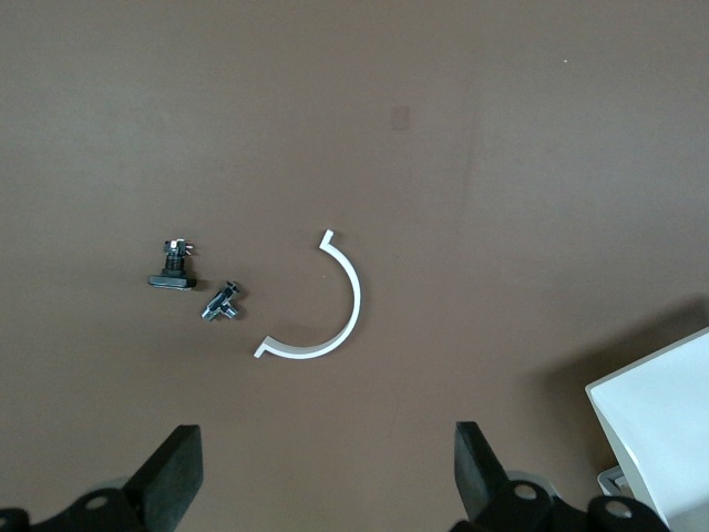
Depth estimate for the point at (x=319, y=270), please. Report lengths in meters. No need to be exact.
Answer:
around 0.56 meters
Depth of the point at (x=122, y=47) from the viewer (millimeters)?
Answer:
around 522 millimeters
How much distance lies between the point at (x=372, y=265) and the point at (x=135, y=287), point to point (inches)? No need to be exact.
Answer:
around 12 inches
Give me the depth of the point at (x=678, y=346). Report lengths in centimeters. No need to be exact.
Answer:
around 50 centimeters
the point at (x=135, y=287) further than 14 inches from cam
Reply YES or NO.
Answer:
YES
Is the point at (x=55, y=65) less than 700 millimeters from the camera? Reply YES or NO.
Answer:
YES
